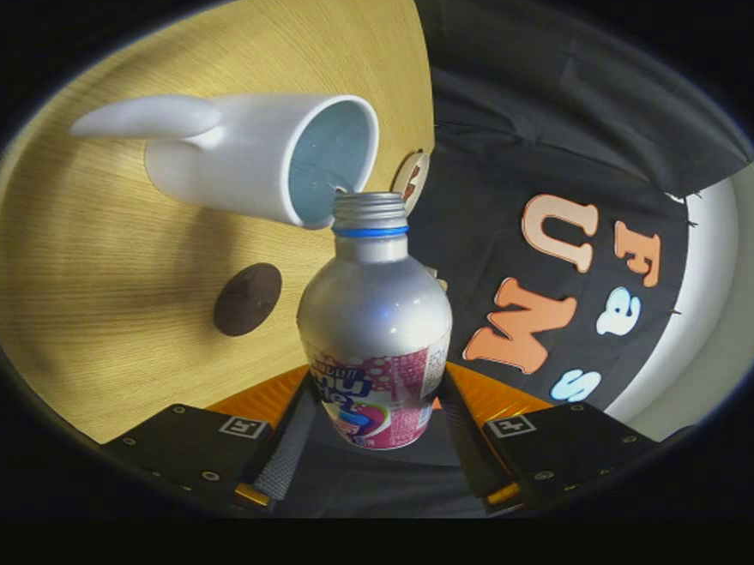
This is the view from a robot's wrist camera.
* **the bottle at (x=373, y=321) span across:** 2.4 in
* **the white cup at (x=255, y=154) observed depth:** 3.3 in
